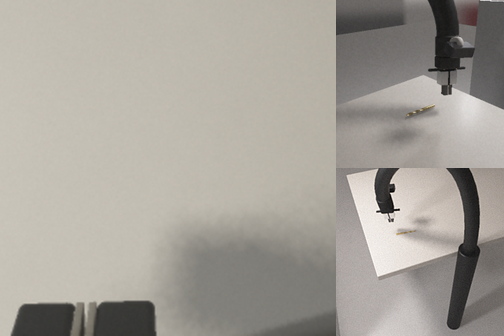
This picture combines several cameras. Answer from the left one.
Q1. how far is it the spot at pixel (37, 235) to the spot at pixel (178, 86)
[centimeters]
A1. approx 5.0 cm

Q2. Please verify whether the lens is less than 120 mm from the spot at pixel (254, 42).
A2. No

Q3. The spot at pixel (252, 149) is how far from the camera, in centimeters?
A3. Somewhere near 17.9 cm.

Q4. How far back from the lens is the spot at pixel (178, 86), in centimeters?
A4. 17.4 cm or so.

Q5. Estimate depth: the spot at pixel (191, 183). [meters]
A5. Somewhere near 0.178 m.

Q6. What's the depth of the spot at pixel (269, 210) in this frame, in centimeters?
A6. It's about 18.1 cm away.

